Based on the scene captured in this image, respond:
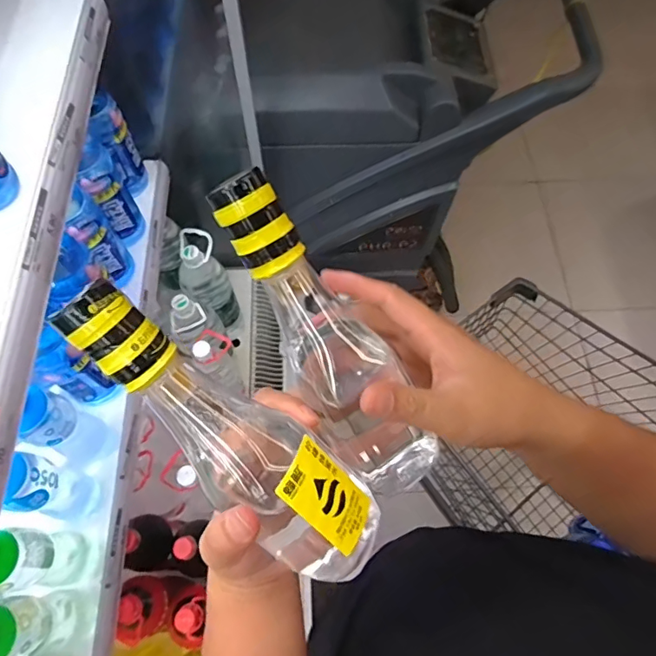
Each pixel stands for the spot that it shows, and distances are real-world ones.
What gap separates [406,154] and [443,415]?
0.92 metres

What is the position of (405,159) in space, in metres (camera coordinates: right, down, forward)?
(0.172, -0.373, 1.093)

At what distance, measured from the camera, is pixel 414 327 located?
303 mm

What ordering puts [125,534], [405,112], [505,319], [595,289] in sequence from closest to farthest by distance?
[125,534] < [405,112] < [505,319] < [595,289]

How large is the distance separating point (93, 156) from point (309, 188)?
486 mm

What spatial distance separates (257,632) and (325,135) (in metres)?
0.92

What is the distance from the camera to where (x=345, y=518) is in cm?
27.5

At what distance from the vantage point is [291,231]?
0.866 ft

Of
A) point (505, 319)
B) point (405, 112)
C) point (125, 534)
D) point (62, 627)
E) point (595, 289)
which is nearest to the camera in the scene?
point (62, 627)

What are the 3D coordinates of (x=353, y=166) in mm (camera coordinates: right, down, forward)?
(57, -357, 1090)

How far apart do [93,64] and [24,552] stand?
0.59m

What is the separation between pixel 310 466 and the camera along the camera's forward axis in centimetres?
26.6

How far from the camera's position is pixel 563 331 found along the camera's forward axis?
40.43 inches

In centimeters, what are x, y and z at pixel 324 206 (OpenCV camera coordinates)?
(-0.7, -28.9, 116.9)

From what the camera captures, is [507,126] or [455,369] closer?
[455,369]

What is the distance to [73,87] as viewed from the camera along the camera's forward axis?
0.59m

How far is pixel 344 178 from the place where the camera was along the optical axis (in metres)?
1.11

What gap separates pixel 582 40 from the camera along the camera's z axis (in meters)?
0.96

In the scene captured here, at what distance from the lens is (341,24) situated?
3.325 ft

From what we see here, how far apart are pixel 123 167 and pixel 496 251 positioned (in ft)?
5.24

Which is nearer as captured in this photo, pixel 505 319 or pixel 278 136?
pixel 278 136

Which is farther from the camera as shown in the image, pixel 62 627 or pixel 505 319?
pixel 505 319

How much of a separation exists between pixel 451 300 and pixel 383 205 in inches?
20.91
